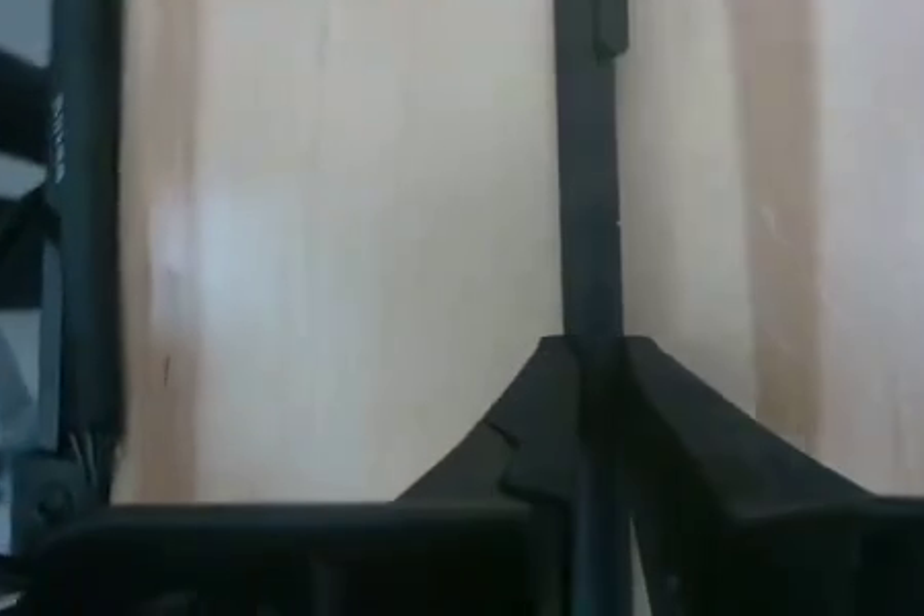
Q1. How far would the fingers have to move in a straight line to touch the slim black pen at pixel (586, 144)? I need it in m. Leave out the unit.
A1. 0.036

